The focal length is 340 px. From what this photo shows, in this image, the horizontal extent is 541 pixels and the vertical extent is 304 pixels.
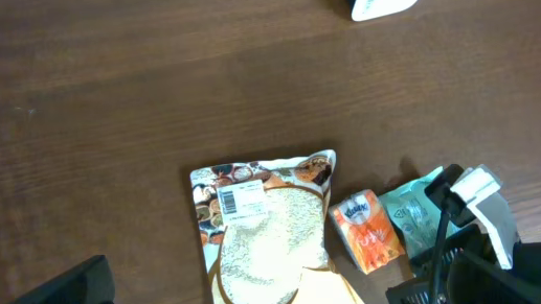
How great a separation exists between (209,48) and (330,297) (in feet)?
0.990

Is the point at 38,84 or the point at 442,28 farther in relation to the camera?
the point at 442,28

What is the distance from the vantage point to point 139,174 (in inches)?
14.52

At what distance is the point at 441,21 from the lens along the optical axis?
16.71 inches

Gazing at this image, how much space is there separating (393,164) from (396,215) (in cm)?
6.4

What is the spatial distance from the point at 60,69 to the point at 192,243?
24.3cm

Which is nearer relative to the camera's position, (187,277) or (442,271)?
(442,271)

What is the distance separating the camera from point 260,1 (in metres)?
0.412

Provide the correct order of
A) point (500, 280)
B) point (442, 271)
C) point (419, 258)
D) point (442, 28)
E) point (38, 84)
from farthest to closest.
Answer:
1. point (442, 28)
2. point (38, 84)
3. point (419, 258)
4. point (442, 271)
5. point (500, 280)

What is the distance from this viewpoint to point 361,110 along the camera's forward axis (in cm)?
39.7

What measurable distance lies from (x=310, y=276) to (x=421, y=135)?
209 millimetres

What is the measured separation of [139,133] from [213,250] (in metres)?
0.150

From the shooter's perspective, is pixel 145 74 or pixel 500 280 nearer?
pixel 500 280

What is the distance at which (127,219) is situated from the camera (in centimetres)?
36.0

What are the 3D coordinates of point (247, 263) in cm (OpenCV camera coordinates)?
(-2.3, 11.5, 34.9)

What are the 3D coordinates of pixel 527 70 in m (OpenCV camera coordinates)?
(0.331, -0.105, 0.421)

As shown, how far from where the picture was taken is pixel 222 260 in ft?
1.154

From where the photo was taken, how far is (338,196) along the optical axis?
37.8 cm

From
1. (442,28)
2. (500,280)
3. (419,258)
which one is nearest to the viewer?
(500,280)

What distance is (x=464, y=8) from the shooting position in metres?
0.430

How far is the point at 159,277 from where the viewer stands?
1.155 ft

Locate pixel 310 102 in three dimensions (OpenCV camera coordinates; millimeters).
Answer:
(46, -57, 394)

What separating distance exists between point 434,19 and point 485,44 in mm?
73
